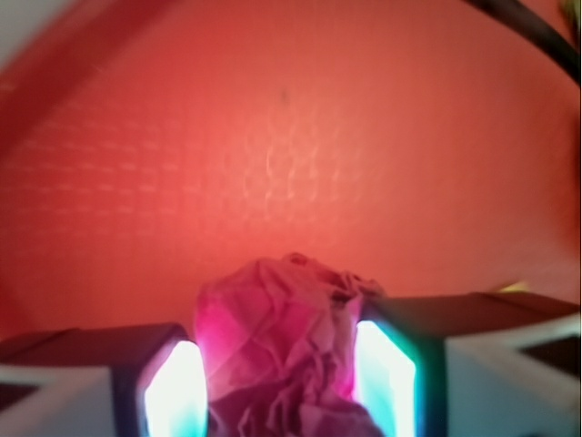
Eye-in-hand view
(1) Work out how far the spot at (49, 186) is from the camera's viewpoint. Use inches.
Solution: ~4.2 inches
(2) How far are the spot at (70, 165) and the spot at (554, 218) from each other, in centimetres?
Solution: ~20.1 centimetres
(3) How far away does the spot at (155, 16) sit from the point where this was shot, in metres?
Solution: ~0.107 metres
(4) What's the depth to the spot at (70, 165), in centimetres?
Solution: ~10.8 centimetres
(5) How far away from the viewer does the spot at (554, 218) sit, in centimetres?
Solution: ~12.2 centimetres
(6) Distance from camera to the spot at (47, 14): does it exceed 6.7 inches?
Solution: no
